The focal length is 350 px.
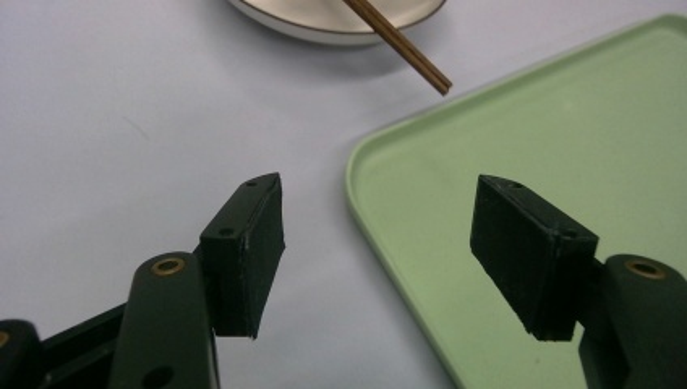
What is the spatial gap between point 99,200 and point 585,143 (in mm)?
299

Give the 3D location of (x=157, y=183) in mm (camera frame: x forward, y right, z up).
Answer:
(180, -95, 6)

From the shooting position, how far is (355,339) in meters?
0.164

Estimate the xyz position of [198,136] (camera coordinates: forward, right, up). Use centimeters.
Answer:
(19.5, -8.1, 3.2)

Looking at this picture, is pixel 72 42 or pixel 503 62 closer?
pixel 72 42

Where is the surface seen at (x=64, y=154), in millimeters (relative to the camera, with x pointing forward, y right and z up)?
(178, -143, 20)

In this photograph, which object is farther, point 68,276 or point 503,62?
point 503,62

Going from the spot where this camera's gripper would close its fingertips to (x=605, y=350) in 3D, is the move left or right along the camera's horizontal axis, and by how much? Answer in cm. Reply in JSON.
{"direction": "right", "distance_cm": 3.8}

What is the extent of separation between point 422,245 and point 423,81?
0.119 meters

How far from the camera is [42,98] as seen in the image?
189mm

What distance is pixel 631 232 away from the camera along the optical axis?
217mm

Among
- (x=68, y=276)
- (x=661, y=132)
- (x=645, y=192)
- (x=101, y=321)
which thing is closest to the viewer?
(x=101, y=321)

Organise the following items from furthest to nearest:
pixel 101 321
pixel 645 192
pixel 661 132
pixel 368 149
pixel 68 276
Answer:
pixel 661 132, pixel 645 192, pixel 368 149, pixel 68 276, pixel 101 321

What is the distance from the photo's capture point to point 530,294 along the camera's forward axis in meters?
0.079

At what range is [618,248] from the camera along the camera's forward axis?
0.210 meters

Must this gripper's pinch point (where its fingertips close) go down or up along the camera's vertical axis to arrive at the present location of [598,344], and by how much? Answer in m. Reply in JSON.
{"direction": "down", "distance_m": 0.026}

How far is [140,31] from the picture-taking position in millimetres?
218

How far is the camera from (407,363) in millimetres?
164

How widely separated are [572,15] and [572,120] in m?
0.130

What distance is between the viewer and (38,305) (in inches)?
5.90

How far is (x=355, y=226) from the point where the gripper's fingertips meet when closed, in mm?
78

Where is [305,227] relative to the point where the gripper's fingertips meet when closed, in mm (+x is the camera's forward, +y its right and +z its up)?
(71, -30, -15)

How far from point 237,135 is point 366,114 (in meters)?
0.080

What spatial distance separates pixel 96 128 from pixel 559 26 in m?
0.354

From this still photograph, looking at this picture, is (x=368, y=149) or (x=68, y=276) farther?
(x=368, y=149)

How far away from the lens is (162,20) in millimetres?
225

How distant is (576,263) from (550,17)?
31.4 centimetres
